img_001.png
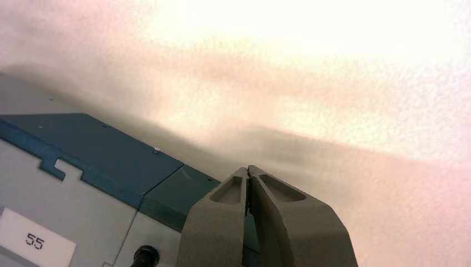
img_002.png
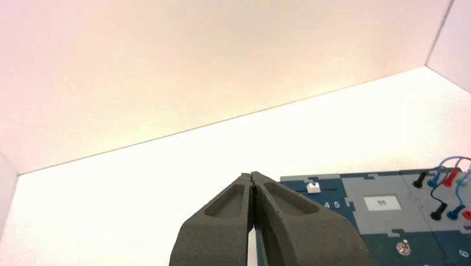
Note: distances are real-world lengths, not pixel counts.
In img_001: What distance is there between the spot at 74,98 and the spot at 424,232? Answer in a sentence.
That's roughly 33.2cm.
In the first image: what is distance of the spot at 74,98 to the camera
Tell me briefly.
Around 21.7cm.
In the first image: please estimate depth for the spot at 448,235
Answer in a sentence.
It's about 19.9cm away.
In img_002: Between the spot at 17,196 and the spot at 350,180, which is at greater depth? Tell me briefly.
the spot at 17,196
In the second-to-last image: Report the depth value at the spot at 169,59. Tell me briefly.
20.7cm or so.
